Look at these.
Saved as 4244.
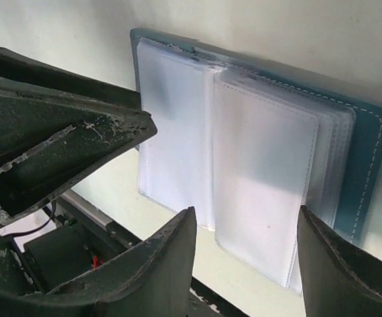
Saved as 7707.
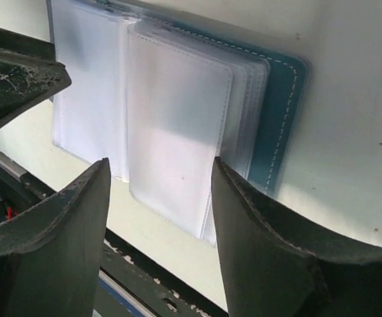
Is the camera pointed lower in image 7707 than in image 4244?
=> yes
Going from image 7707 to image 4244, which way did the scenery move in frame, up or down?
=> down
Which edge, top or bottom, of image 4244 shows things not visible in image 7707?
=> top
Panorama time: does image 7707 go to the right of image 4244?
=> yes
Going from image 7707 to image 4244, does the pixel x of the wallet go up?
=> yes
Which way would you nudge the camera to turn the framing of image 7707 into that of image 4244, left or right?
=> left
